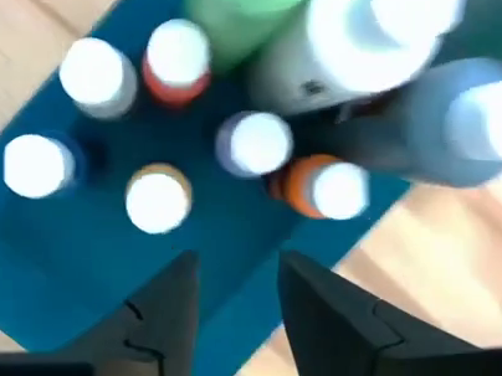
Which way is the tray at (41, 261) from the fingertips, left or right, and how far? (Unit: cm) Left 12.9 centimetres.
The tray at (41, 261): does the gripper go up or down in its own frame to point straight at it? Down.
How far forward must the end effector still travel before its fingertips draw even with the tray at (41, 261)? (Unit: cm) 15.4 centimetres.
